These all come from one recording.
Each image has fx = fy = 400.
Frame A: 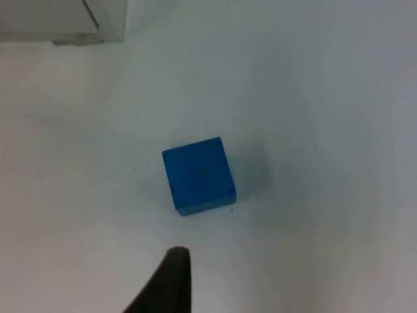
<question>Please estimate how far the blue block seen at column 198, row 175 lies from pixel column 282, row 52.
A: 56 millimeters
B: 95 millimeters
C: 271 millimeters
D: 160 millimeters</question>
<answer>D</answer>
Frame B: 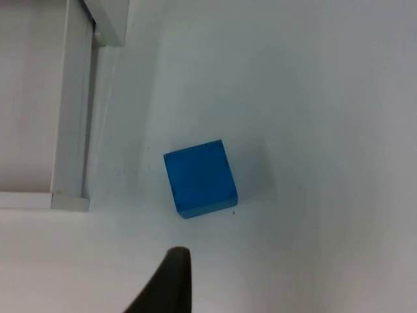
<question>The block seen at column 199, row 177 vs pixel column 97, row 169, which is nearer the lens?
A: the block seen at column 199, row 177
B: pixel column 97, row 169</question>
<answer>A</answer>
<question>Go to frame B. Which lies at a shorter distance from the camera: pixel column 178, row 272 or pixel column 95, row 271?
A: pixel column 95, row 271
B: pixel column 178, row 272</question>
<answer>B</answer>
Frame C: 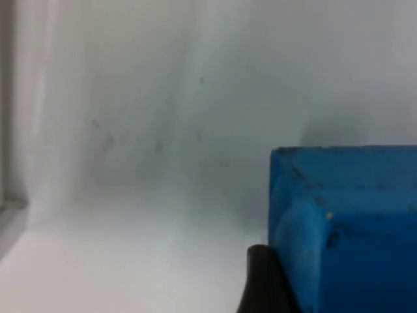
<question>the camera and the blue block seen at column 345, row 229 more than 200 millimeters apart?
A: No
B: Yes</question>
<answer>A</answer>
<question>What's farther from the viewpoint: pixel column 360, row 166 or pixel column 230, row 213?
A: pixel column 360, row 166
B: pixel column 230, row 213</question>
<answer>B</answer>
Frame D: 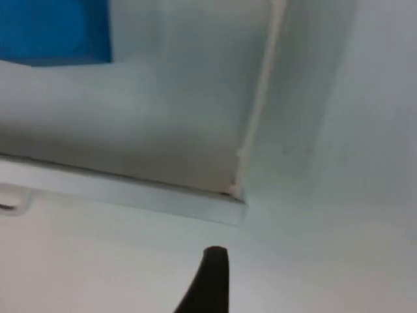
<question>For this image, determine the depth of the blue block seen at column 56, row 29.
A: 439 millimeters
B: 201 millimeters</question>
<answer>B</answer>
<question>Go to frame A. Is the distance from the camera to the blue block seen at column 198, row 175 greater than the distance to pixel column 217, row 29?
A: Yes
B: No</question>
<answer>B</answer>
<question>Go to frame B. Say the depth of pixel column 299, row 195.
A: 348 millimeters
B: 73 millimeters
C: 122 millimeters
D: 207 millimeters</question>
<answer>A</answer>
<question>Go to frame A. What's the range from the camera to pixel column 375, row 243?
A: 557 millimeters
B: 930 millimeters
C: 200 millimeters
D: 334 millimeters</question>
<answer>D</answer>
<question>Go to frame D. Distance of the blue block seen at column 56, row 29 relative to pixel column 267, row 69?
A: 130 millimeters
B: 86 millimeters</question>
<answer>A</answer>
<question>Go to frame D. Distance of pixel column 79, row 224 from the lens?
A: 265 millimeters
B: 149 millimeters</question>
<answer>A</answer>
